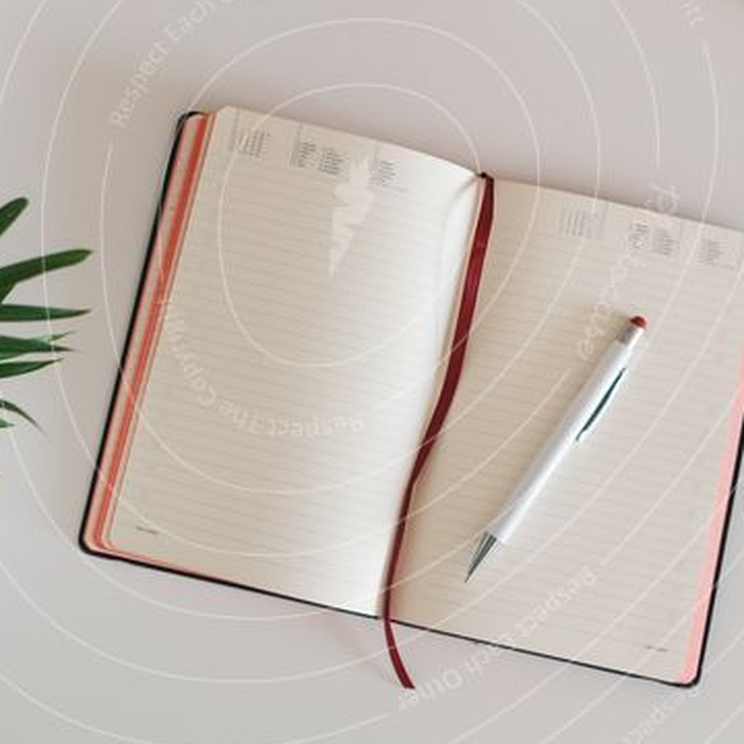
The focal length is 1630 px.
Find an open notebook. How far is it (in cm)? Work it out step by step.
Position in the image: (360, 375)
Edge pixels: (137, 319), (732, 474)
Size in pixels = sqrt((732 - 137)^2 + (474 - 319)^2) = 615 px
Real size ≈ 27.4 cm
Depth = focal length * real size / size in pixels = 1630 * 27.4 / 615 = 72.6 cm
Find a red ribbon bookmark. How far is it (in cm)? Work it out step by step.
Position in the image: (437, 414)
Edge pixels: (395, 674), (490, 178)
Size in pixels = sqrt((490 - 395)^2 + (674 - 178)^2) = 505 px
Real size ≈ 22.8 cm
Depth = focal length * real size / size in pixels = 1630 * 22.8 / 505 = 73.6 cm
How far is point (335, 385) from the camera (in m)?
0.721
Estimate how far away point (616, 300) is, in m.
0.733
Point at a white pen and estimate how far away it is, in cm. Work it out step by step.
Position in the image: (565, 437)
Edge pixels: (466, 579), (643, 321)
Size in pixels = sqrt((643 - 466)^2 + (579 - 321)^2) = 313 px
Real size ≈ 13.8 cm
Depth = focal length * real size / size in pixels = 1630 * 13.8 / 313 = 71.9 cm
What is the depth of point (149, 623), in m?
0.733
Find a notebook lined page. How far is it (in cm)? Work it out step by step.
Position in the image: (296, 358)
Edge pixels: (238, 581), (354, 139)
Size in pixels = sqrt((354 - 238)^2 + (581 - 139)^2) = 457 px
Real size ≈ 20.3 cm
Depth = focal length * real size / size in pixels = 1630 * 20.3 / 457 = 72.4 cm
